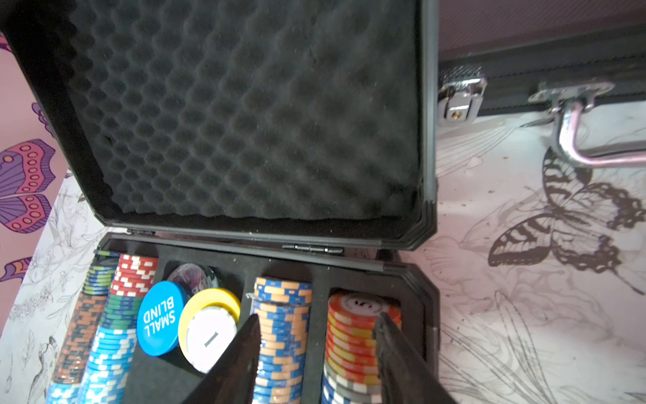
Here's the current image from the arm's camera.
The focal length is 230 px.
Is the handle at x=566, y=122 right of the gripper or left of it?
right
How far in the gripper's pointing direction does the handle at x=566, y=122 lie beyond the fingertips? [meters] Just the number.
0.076
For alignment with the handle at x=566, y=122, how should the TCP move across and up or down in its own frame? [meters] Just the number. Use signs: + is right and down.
0.145, -0.065
